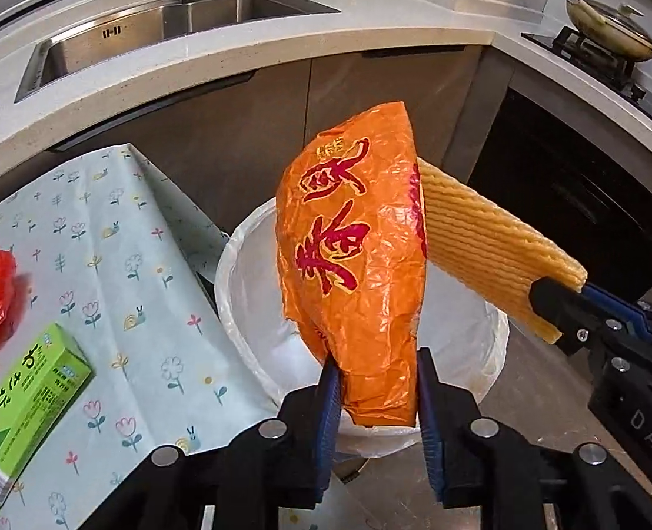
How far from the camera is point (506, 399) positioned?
3.071ft

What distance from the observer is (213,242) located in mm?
569

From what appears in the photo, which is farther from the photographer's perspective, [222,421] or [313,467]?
[222,421]

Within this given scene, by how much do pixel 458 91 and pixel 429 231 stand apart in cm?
78.1

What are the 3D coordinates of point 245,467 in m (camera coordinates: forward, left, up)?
(0.066, 0.018, -0.042)

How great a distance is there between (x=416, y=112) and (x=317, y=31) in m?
0.378

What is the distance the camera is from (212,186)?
0.572m

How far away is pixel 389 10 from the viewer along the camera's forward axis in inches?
23.97

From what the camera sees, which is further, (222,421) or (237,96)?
(237,96)

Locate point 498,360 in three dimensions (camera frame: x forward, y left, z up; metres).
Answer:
(0.258, -0.135, -0.077)

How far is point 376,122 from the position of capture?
0.475 feet

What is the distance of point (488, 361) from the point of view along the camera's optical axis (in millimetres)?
261

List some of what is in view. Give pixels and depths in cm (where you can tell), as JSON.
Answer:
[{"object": "foam sheet", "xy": [486, 249], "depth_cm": 16.5}, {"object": "flowered tablecloth", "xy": [139, 295], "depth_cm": 24.7}, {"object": "green box", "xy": [27, 413]}, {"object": "white-lined trash bin", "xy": [242, 295]}]

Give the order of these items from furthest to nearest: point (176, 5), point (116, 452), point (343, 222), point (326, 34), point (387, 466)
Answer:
point (387, 466) → point (176, 5) → point (326, 34) → point (116, 452) → point (343, 222)

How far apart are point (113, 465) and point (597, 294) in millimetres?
280

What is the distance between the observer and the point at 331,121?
631mm

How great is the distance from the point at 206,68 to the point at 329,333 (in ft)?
1.394

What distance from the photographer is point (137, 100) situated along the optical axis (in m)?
0.368
